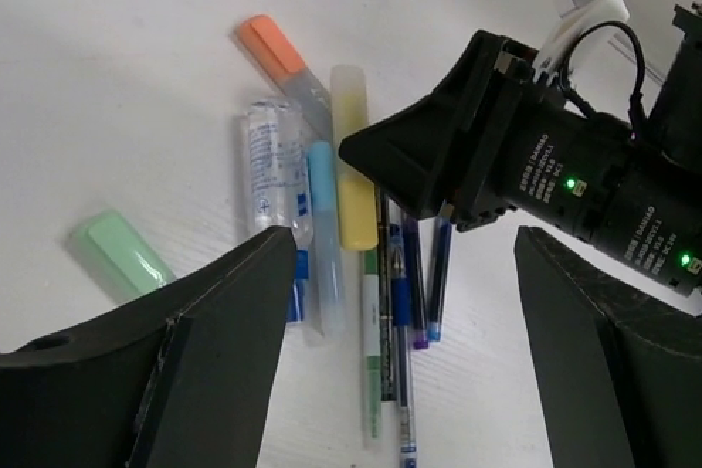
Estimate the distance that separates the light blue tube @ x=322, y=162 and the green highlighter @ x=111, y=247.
about 124 millimeters
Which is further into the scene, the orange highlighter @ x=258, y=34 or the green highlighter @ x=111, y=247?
the orange highlighter
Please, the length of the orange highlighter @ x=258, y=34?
about 83 millimeters
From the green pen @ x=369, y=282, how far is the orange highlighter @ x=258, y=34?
about 168 millimeters
